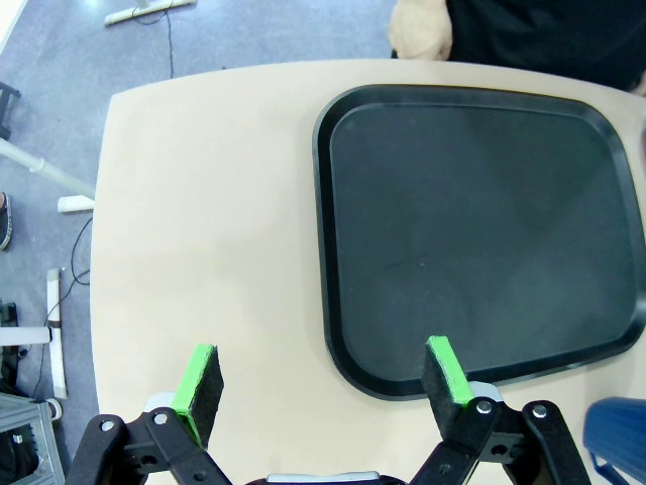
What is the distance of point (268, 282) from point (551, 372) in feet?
0.85

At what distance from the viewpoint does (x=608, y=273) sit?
287 millimetres

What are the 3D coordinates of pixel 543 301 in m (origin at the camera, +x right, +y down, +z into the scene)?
(0.198, 0.047, 0.284)

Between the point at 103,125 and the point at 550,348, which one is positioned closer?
the point at 550,348

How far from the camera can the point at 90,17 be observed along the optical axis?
1.42 meters

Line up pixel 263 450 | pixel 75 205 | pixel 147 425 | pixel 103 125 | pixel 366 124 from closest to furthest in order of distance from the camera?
pixel 147 425 < pixel 263 450 < pixel 366 124 < pixel 75 205 < pixel 103 125

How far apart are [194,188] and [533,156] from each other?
1.048 feet

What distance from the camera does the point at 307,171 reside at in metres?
0.31

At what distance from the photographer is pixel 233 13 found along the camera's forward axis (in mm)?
1362

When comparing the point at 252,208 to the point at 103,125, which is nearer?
the point at 252,208

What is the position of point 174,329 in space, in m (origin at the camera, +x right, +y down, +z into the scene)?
(-0.125, 0.068, 0.288)

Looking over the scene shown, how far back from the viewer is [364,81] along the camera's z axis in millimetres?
322

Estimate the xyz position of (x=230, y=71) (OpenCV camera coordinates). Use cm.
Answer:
(-9.0, -17.6, 32.5)

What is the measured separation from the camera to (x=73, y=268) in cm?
117.6

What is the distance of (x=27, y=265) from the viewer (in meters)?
1.18

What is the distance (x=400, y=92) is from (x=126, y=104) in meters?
0.28

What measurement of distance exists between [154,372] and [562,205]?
0.41 metres

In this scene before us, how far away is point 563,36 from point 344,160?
0.30 metres

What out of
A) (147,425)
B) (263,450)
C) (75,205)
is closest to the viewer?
(147,425)

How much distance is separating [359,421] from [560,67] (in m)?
0.44

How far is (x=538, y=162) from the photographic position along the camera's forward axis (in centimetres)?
30.4

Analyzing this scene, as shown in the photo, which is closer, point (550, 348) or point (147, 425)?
point (147, 425)

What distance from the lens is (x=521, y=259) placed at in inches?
11.42
